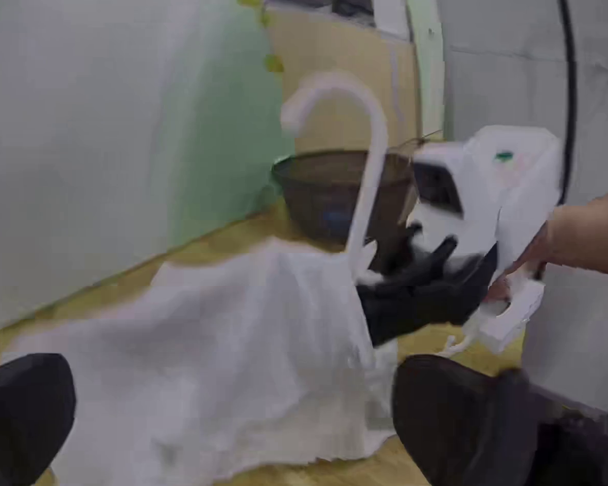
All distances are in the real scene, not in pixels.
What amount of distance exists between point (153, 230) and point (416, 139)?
163.5cm

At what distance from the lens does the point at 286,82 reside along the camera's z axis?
903 mm

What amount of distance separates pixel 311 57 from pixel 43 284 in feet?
3.759

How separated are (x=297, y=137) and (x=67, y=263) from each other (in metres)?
0.814

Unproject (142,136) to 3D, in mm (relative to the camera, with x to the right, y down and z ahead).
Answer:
(-361, -247, 568)

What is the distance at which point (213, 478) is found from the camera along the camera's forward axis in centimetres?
23.8

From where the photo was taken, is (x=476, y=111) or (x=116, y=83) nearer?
(x=116, y=83)

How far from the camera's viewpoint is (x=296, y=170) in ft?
2.623

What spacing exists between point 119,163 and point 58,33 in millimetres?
355

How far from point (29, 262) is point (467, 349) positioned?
0.844 meters

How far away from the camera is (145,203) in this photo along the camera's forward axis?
609 millimetres

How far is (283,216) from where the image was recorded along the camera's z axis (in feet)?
2.783

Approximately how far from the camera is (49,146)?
43.1 cm

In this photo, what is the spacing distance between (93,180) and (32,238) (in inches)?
7.88

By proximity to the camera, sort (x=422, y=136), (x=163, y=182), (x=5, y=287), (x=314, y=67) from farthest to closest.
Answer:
(x=422, y=136) > (x=314, y=67) > (x=163, y=182) > (x=5, y=287)

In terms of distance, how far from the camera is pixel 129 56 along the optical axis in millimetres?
491

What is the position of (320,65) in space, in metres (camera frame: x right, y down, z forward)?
(0.096, -0.689, 1.019)

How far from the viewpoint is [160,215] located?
64.3cm

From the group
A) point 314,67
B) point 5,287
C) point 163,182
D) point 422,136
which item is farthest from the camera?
point 422,136

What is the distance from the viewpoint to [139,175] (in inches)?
22.94

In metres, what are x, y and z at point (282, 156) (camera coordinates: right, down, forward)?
(-0.063, -0.284, 0.931)

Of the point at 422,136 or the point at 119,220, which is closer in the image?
the point at 119,220
